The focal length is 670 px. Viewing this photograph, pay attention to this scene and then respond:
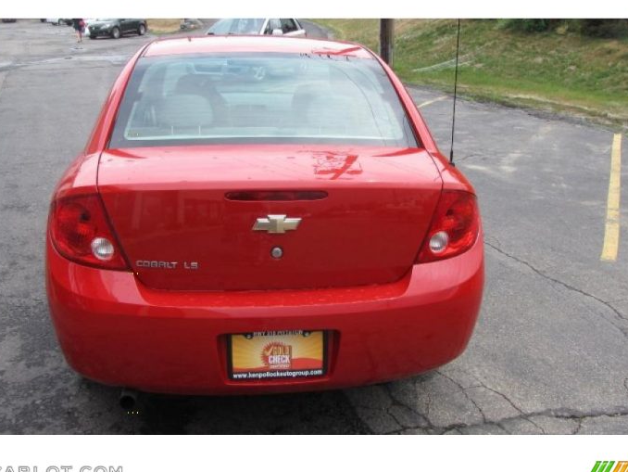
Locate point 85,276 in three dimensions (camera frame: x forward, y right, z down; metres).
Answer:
(2.43, -0.83, 0.15)

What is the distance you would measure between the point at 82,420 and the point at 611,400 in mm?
2416

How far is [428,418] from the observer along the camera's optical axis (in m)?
3.01

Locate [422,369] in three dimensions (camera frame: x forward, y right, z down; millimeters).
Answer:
(2659, 431, 528)

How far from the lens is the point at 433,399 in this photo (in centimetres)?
316

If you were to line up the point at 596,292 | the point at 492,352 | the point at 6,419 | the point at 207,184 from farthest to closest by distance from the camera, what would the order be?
the point at 596,292 > the point at 492,352 > the point at 6,419 > the point at 207,184

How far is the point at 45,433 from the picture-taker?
9.26 ft

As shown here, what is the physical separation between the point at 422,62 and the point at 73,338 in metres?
17.6

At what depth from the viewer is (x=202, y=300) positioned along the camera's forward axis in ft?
7.86

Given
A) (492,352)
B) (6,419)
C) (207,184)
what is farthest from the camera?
(492,352)

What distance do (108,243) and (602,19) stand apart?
17234 millimetres

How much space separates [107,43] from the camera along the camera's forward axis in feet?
103

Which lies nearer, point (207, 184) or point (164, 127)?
point (207, 184)

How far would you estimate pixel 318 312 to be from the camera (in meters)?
2.40

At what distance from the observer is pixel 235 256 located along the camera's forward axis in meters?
2.40

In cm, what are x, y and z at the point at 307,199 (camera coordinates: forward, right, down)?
(238, -2, -13)

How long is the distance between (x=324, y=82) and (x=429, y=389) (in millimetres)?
1587

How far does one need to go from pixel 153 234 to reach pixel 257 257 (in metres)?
0.38

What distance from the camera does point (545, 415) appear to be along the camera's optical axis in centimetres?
303

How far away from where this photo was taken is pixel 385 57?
14774 mm

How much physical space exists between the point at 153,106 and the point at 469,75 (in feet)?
46.5

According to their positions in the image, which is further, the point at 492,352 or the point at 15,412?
the point at 492,352
